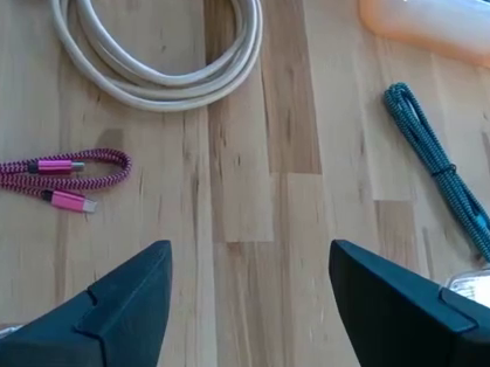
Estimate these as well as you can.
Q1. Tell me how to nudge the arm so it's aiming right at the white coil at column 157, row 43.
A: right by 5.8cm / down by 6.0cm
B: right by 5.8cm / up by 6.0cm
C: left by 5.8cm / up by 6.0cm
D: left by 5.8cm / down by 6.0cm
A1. C

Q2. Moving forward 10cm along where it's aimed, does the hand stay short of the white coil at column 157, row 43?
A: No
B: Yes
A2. B

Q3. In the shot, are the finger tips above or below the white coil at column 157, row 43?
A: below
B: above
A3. A

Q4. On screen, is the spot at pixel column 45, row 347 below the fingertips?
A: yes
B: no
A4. A

